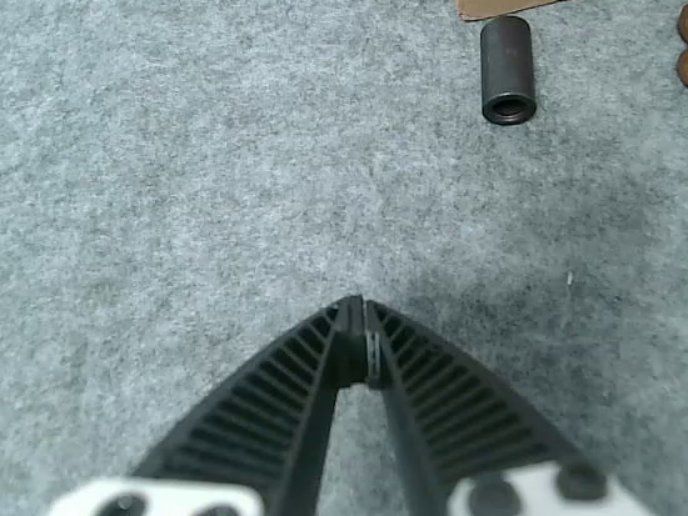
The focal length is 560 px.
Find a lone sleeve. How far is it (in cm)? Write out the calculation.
Location: (509, 69)
Edges: (504, 15), (509, 124)
Size in the image = sqrt((509 - 504)**2 + (124 - 15)**2) = 109 px
Real size ~ 3.8 cm
Depth = focal length * real size / size in the image = 560 * 3.8 / 109 = 19.5 cm
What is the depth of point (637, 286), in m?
0.170
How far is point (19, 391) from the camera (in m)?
0.169
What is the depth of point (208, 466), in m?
0.080
